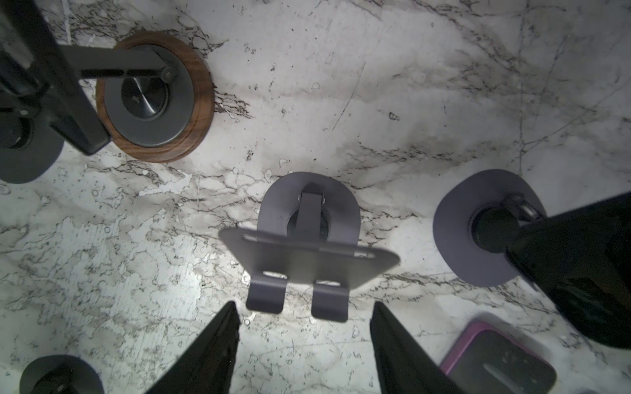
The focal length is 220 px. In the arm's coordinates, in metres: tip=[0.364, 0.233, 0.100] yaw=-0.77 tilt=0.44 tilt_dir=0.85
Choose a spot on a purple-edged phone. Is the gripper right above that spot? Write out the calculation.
Purple-edged phone: at (489, 363)
Where the gripper would land: (312, 255)
Gap right in the image ≈ 0.140 m
Gap up in the image ≈ -0.076 m
Image right, in the arm's axes = (cos(yaw), sin(yaw)) = (cos(-0.77), sin(-0.77)) = (0.718, -0.696)
Image up, in the arm's axes = (-sin(yaw), cos(yaw)) = (0.696, 0.718)
Move = gap right × image right + gap up × image up = 0.140 × (0.718, -0.696) + (-0.076) × (0.696, 0.718) = (0.048, -0.152) m
New position = tip + move = (0.364, 0.233) + (0.048, -0.152) = (0.412, 0.081) m
Distance to move = √(0.048² + (-0.152)²) = 0.159 m
Lined up (within 0.02 m)? 0.159 ≥ 0.02, so no
